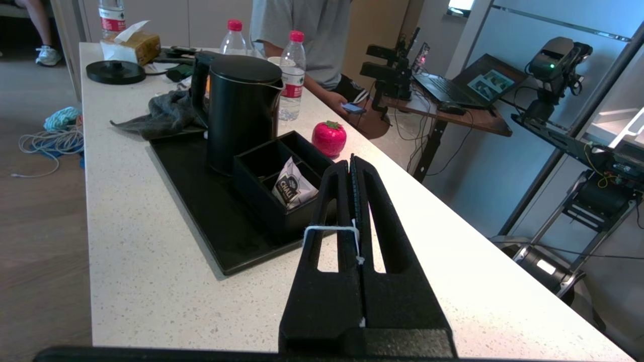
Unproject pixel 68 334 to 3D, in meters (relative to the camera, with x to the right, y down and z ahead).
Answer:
(-0.873, 0.519, 1.118)

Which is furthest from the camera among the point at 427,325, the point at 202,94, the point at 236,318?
the point at 202,94

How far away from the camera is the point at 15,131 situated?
2008 millimetres

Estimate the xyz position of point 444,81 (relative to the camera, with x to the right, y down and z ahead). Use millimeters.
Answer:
(580, -488, 1540)

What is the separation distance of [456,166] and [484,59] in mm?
575

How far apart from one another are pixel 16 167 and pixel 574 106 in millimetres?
2747

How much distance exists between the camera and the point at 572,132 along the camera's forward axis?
1364 millimetres

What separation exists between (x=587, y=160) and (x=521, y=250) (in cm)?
36.7

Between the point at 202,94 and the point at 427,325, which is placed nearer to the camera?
the point at 427,325

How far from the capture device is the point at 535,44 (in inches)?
56.45

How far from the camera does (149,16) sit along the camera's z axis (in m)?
1.860

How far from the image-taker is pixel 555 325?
444 millimetres

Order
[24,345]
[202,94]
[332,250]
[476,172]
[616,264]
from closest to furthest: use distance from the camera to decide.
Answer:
[332,250] → [202,94] → [24,345] → [616,264] → [476,172]

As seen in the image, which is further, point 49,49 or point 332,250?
point 49,49

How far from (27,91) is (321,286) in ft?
10.877

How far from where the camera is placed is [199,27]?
2.059 metres

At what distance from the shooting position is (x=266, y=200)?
484 mm

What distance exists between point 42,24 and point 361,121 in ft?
9.977

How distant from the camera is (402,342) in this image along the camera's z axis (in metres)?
0.063

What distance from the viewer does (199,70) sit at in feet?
1.970

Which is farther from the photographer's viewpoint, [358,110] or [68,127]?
[68,127]

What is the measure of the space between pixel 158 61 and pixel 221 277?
83.0 centimetres

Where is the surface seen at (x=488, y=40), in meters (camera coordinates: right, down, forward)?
(0.838, -0.720, 1.617)
